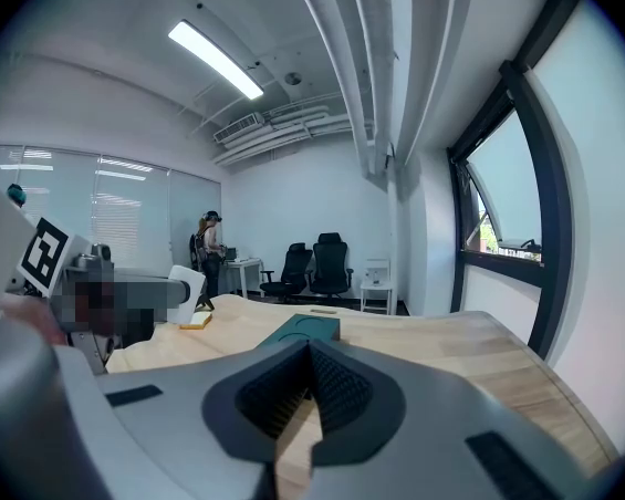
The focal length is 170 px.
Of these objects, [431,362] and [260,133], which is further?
[260,133]

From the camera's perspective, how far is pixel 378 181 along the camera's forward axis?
2.358 m

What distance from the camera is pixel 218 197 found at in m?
3.058

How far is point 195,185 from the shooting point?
257.6cm

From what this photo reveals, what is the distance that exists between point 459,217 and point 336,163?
1992 millimetres

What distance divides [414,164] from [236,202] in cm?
309.7

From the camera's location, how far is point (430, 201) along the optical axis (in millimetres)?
1207

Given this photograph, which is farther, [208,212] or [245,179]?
[245,179]

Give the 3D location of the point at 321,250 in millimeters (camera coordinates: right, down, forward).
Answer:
(133, 8, 2509)

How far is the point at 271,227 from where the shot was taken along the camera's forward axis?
2955 millimetres

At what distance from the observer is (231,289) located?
3302mm

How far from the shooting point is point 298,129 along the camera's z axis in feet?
7.360

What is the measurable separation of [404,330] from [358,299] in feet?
7.144

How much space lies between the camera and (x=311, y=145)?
264.7 cm

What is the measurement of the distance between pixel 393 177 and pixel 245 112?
8.866 ft

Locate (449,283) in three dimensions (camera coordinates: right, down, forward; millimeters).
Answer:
(1182, 277, 1188)

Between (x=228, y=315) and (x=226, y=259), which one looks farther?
(x=226, y=259)

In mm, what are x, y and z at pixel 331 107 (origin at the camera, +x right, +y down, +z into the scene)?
(281, -2147, 2111)

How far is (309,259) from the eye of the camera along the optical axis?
250.4 centimetres

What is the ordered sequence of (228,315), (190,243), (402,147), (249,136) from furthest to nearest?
(249,136) → (190,243) → (402,147) → (228,315)

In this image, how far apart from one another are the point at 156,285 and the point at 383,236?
2572mm

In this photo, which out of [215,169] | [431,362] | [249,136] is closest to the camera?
[431,362]

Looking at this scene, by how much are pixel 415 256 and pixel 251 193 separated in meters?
2.926
